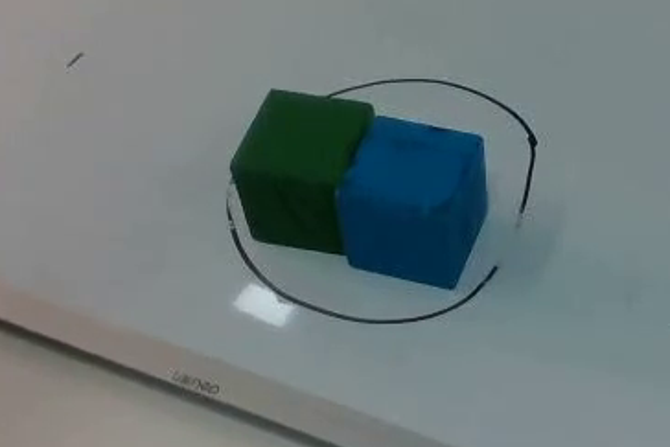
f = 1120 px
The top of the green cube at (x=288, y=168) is 5.4 centimetres above the tabletop.
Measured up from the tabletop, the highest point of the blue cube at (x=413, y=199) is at 5.5 centimetres.
